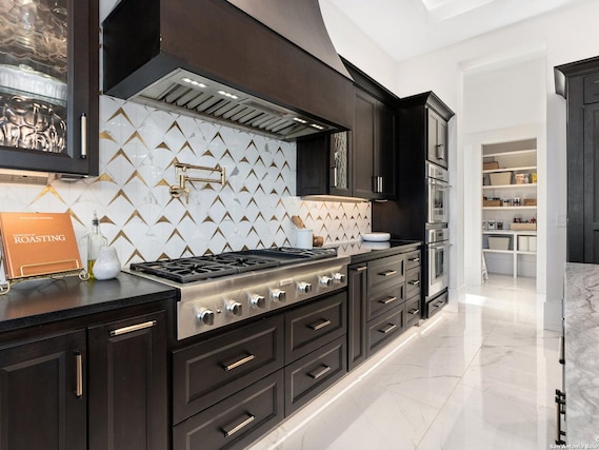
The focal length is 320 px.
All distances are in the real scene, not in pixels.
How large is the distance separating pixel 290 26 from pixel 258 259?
1439mm

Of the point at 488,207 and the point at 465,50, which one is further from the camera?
the point at 488,207

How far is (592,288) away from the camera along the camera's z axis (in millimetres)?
1377

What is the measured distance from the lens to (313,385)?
2026mm

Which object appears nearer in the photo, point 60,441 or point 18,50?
point 60,441

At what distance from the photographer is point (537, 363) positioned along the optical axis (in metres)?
2.66

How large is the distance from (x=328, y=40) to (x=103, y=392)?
8.24 feet

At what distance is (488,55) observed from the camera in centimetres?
405

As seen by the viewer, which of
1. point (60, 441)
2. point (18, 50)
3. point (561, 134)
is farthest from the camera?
point (561, 134)

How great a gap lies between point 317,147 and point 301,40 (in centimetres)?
85

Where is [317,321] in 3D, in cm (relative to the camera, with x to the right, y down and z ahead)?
(11, 61, 205)

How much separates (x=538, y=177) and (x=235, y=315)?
16.0 ft

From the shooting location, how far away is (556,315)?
3424 mm

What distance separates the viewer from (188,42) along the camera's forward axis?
1.45m

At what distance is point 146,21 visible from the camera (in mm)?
1436

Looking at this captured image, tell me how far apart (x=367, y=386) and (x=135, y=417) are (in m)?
1.63

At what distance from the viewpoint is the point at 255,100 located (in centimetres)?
188

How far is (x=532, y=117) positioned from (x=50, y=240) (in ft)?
20.7

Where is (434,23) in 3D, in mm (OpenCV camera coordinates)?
(1589, -2371, 3797)

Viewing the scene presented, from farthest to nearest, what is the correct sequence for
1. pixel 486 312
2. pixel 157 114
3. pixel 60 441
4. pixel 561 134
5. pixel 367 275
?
pixel 486 312
pixel 561 134
pixel 367 275
pixel 157 114
pixel 60 441

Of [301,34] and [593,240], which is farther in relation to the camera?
[593,240]

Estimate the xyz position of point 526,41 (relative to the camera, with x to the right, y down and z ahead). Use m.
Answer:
(2.65, -2.14, 3.75)

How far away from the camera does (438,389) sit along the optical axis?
7.45 feet
